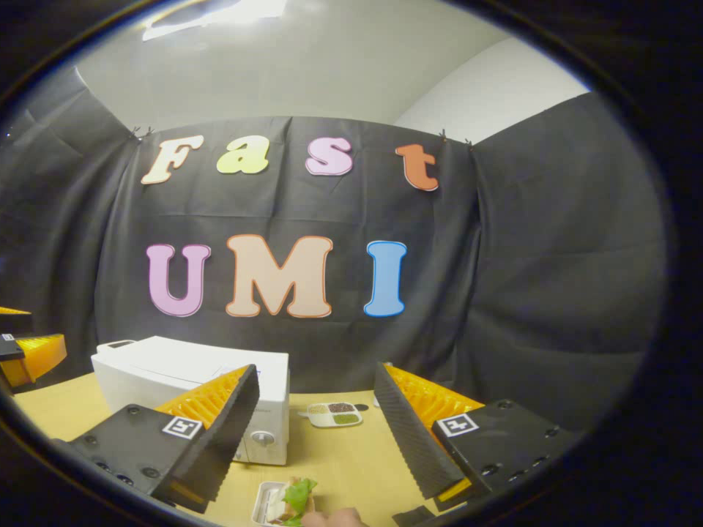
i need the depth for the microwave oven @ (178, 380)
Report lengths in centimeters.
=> 29.7 centimeters
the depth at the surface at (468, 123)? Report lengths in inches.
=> 46.6 inches
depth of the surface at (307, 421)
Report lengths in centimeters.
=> 53.4 centimeters
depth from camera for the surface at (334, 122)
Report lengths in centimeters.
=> 93.8 centimeters
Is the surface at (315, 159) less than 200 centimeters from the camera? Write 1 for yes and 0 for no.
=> 1
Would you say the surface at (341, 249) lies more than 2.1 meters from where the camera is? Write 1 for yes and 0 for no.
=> 0
